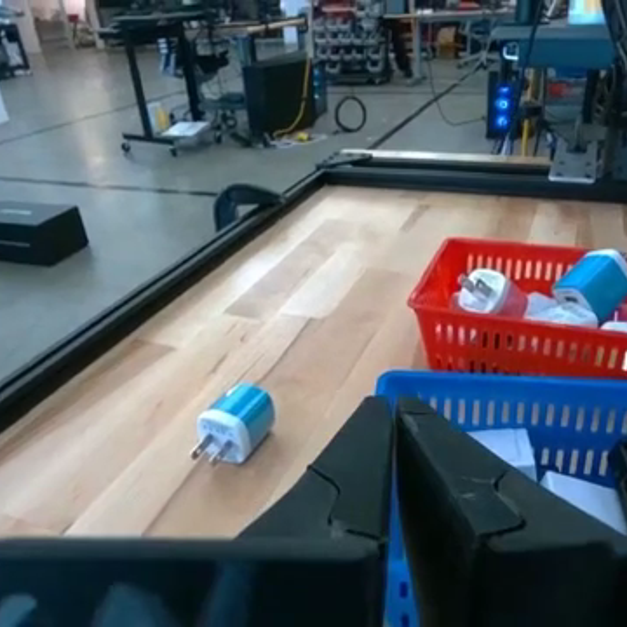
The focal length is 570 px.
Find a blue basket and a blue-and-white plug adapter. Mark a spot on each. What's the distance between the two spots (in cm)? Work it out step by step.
Blue basket: at (577, 415), depth ≈ 26.9 cm
Blue-and-white plug adapter: at (237, 420), depth ≈ 30.2 cm
Gap in the image plane ≈ 16.8 cm
Depth gap = 30.2 - 26.9 = 3.3 cm
Total distance = √(gap in the image plane² + depth gap²) = √(16.8² + 3.3²) = 17.1 cm
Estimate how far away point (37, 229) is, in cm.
259.3
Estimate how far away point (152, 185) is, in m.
3.513
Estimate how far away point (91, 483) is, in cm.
30.7
